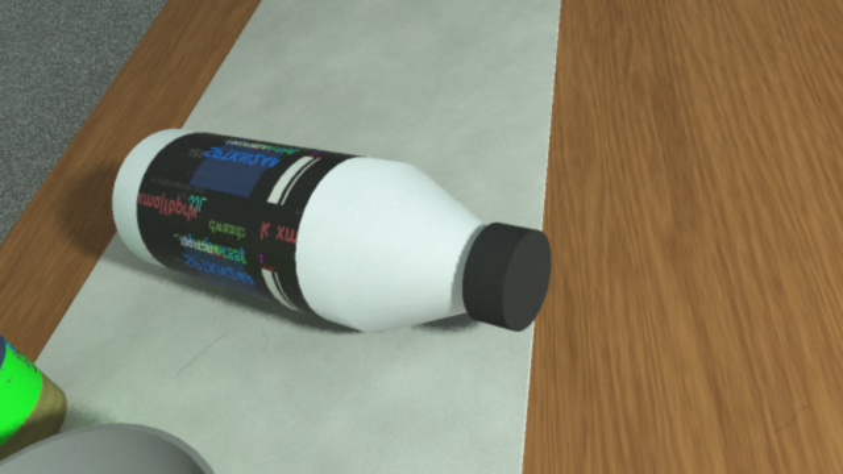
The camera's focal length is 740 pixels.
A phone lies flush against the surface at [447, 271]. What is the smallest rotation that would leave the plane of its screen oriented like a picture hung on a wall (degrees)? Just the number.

38

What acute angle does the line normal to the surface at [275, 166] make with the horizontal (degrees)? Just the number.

86

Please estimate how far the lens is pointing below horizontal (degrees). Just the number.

41

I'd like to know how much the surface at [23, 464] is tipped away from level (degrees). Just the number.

67

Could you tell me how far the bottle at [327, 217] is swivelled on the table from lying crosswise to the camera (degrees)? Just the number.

31

